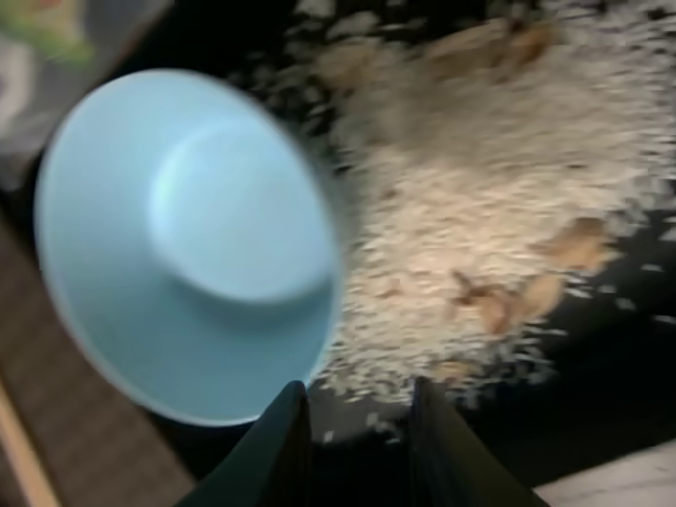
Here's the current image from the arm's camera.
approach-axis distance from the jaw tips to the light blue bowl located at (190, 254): 0.113 metres.
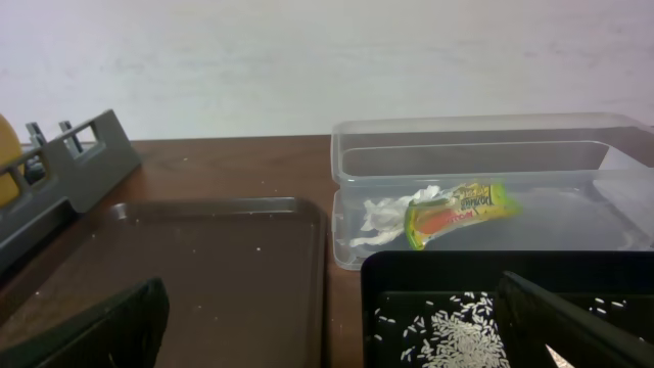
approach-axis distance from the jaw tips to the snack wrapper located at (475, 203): 0.203 metres.
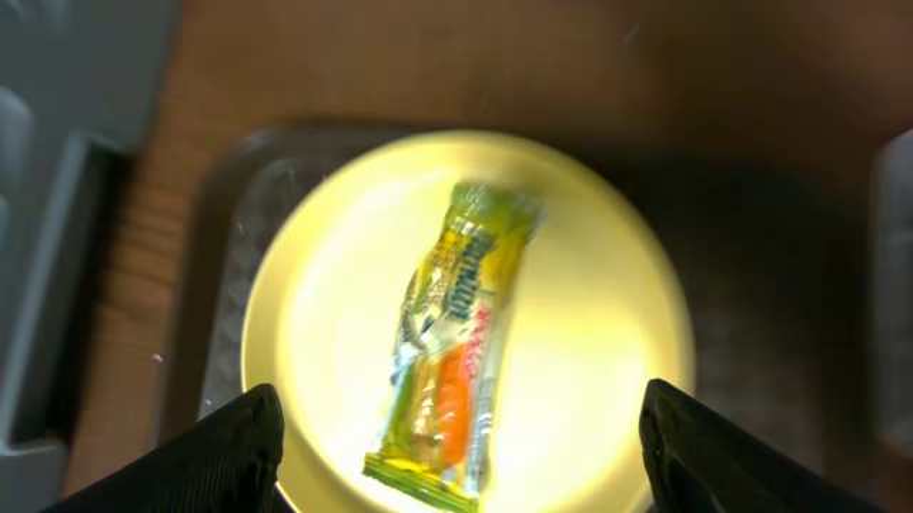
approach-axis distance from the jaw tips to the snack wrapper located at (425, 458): 0.072 metres.
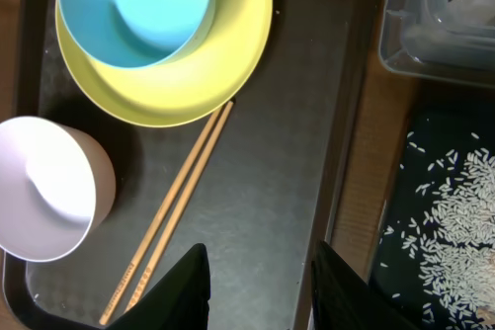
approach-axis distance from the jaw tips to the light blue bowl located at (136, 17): 0.226 metres.
